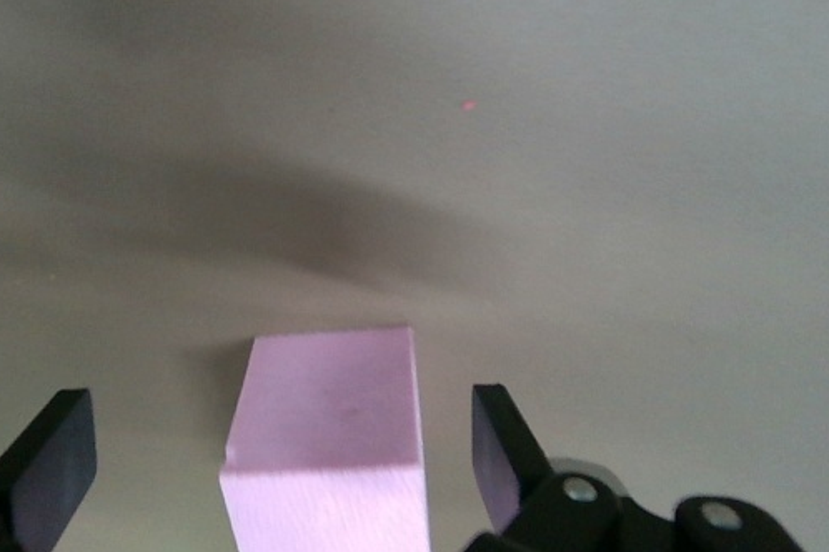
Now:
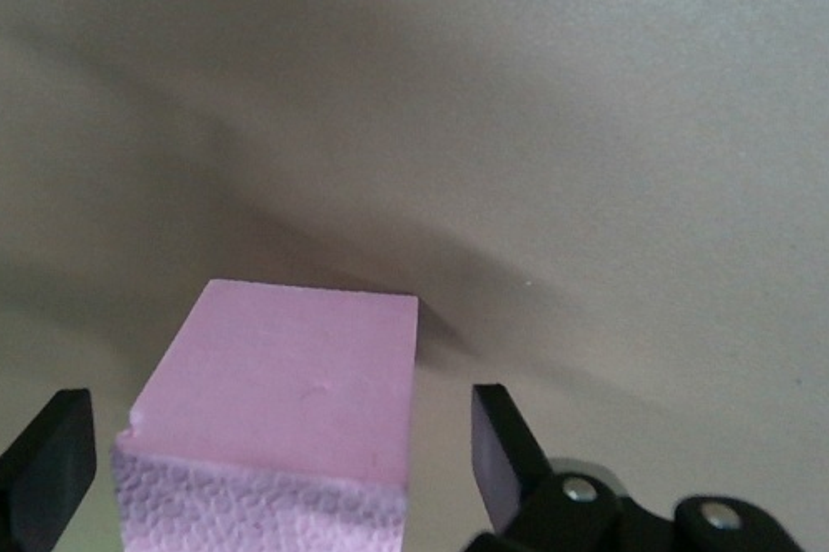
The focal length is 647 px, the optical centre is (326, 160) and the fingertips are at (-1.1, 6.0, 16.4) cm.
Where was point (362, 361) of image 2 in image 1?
[381, 386]
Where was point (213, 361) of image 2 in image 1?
[273, 401]
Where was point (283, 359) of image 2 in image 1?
[327, 395]
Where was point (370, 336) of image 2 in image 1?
[382, 364]
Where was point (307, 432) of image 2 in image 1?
[347, 442]
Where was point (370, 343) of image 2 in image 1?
[383, 370]
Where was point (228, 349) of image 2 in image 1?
[286, 394]
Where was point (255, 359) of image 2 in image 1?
[307, 398]
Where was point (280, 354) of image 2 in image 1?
[323, 391]
